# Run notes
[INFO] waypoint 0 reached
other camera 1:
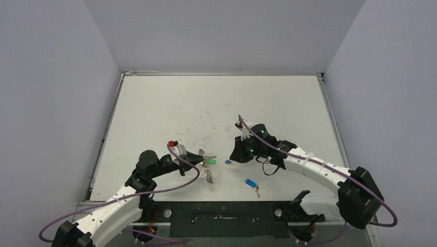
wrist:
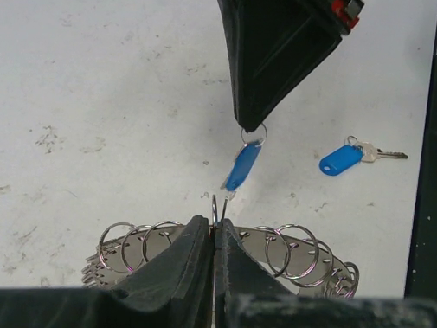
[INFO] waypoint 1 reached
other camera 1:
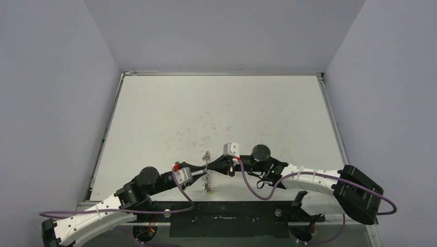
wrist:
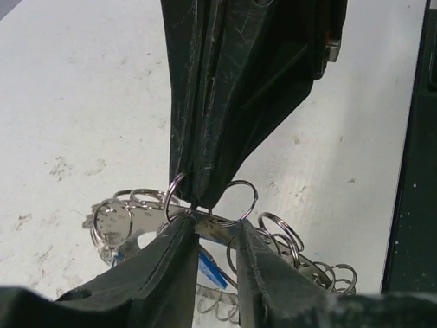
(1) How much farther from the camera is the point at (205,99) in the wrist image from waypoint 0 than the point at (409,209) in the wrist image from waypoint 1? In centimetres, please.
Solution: 11.4
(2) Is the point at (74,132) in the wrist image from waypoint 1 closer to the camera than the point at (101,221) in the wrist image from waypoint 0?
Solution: no
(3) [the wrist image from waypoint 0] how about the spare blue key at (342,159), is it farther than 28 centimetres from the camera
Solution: yes
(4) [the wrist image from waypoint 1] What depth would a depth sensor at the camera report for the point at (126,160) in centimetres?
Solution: 41.3
